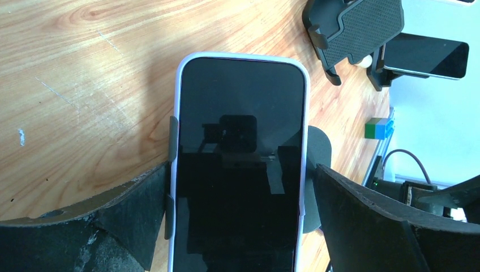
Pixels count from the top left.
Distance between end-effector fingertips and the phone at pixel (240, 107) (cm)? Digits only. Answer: 4
